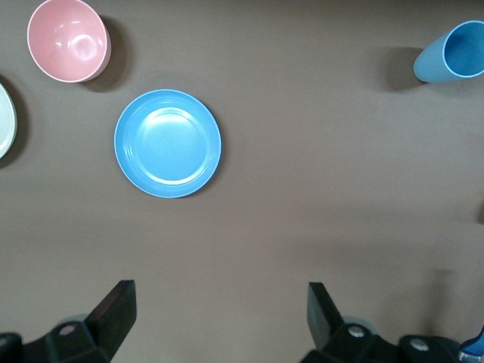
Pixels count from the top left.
The gripper's remaining advance to be level with the light blue plate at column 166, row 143 is 15.7 inches.
With respect to the fingers, the light blue plate is located on the left.
